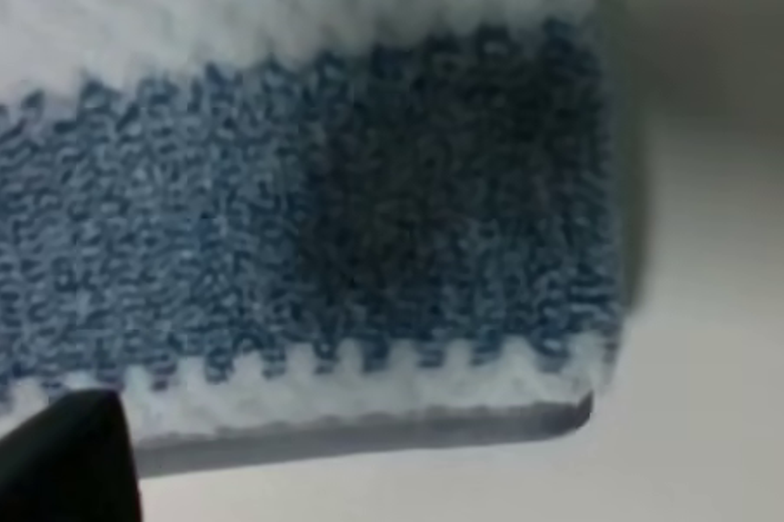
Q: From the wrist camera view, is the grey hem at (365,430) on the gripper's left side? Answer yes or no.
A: Yes.
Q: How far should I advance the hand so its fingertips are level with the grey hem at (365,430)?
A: Roughly 28 millimeters.
